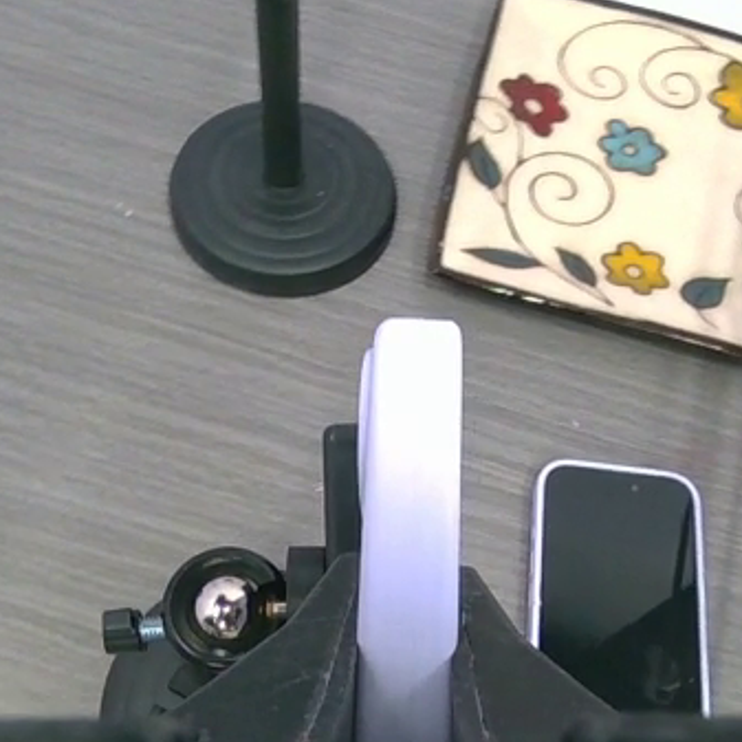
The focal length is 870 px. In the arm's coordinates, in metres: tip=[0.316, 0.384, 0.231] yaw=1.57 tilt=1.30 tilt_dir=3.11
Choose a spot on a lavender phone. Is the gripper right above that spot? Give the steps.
Lavender phone: pixel (412, 461)
Spot straight below the gripper: (405, 587)
Gap right in the image ~ -0.003 m
Gap up in the image ~ 0.002 m
Image right, in the arm's axes = (cos(yaw), sin(yaw)) = (cos(1.57), sin(1.57)) = (0.001, 1.000)
Image up, in the arm's axes = (-sin(yaw), cos(yaw)) = (-1.000, 0.001)
Move = gap right * image right + gap up * image up = -0.003 * (0.001, 1.000) + 0.002 * (-1.000, 0.001) = (-0.002, -0.003) m
Target = tip + move = (0.316, 0.384) + (-0.002, -0.003) = (0.314, 0.381) m
Length of the move = sqrt((-0.002)**2 + (-0.003)**2) = 0.004 m
Lined up (within 0.02 m)? 0.004 < 0.02, so yes
